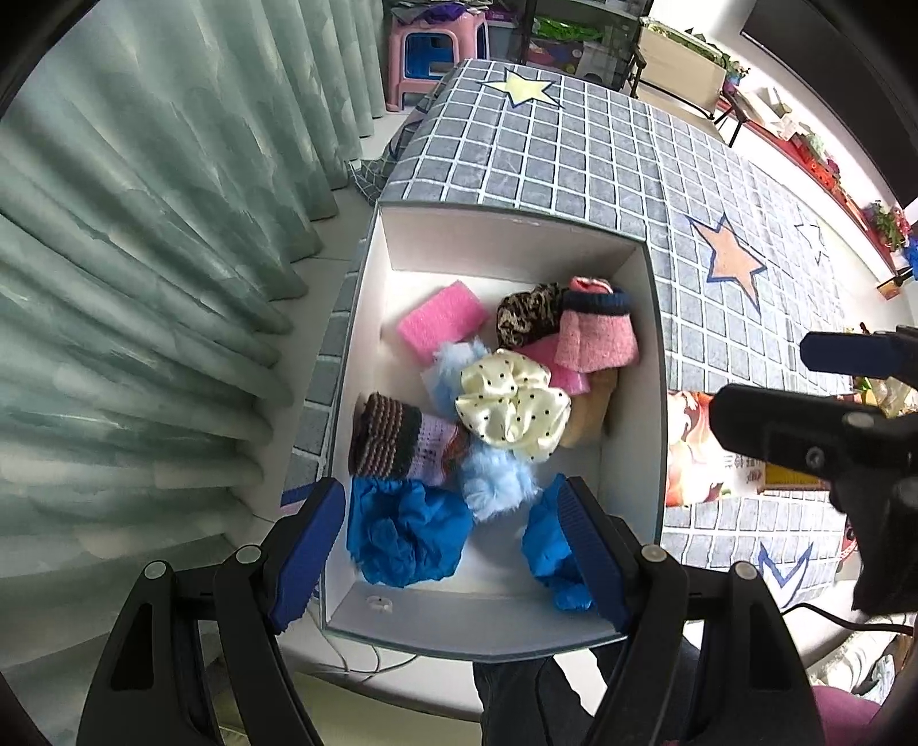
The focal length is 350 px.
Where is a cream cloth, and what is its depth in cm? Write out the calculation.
Position in the image: (508, 405)
Edges: (461, 379), (564, 427)
Size in the image = √((564 − 461)² + (427 − 379)²) = 114 px
Physical size ≈ 7.1 cm
Depth = focal length × physical size / size in the image = 350 × 7.1 / 114 = 21.8 cm
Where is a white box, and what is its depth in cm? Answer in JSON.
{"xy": [489, 612], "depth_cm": 21.8}
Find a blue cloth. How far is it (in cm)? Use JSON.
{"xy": [552, 566], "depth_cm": 21.4}
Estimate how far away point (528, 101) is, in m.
0.36
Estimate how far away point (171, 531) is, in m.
0.46
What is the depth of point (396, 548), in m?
0.21
